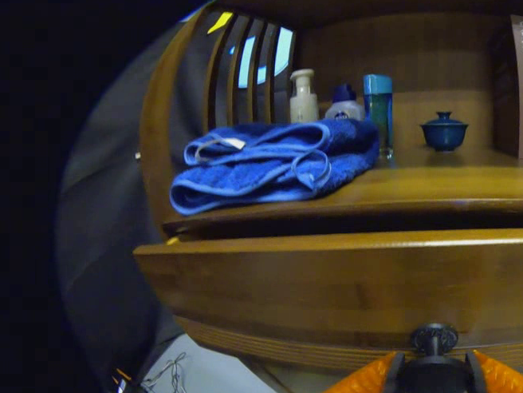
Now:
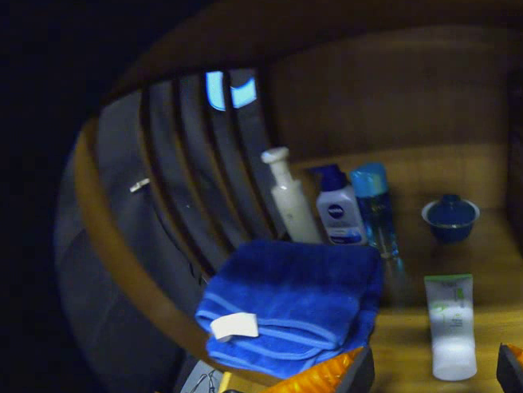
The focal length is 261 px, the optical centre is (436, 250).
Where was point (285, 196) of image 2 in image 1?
[301, 100]
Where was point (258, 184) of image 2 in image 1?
[276, 108]
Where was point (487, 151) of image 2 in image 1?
[474, 95]
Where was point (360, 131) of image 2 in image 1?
hidden
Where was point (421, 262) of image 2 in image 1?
[415, 157]
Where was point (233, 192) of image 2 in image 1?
[257, 101]
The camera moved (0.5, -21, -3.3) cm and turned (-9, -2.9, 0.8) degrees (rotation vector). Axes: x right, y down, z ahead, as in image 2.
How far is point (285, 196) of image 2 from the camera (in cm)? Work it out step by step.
Same point in image 1: (301, 100)
Lens distortion: too large to triangulate
Depth ≈ 28.7 cm
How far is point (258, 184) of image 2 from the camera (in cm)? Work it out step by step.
Same point in image 1: (276, 108)
Lens distortion: too large to triangulate
Depth ≈ 31.9 cm
